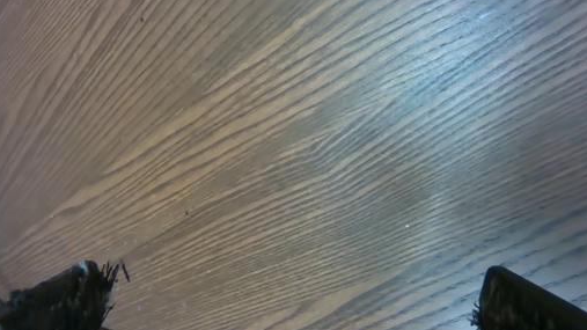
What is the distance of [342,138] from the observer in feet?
0.75

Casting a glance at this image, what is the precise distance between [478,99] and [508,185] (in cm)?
4.7

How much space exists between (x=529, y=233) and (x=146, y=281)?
289 mm

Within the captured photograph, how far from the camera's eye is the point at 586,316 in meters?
0.07

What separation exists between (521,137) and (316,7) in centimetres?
13.6

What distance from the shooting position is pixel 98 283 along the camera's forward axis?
0.313 feet

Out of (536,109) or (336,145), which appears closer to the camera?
(536,109)

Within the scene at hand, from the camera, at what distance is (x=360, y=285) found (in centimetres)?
23.8

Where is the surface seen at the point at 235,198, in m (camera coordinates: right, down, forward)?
(-0.041, 0.024, 0.272)

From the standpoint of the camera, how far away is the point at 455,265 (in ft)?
0.69

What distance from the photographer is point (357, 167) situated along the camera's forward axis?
0.23 m

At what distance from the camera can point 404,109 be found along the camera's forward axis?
0.688 ft

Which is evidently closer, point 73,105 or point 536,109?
point 536,109

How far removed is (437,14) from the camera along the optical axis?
195 mm

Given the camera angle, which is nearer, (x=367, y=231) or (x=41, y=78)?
(x=367, y=231)

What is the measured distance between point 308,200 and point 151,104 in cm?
15.0

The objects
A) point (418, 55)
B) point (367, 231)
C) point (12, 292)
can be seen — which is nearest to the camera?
point (418, 55)

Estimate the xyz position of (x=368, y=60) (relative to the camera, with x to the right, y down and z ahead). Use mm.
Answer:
(44, -61, 215)

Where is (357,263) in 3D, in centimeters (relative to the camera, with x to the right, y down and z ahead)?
(4.0, 6.1, 23.7)

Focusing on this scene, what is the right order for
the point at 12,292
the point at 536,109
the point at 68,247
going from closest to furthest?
the point at 536,109
the point at 68,247
the point at 12,292

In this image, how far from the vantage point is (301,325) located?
0.860ft

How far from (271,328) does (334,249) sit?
0.08 m

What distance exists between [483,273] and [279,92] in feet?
0.53
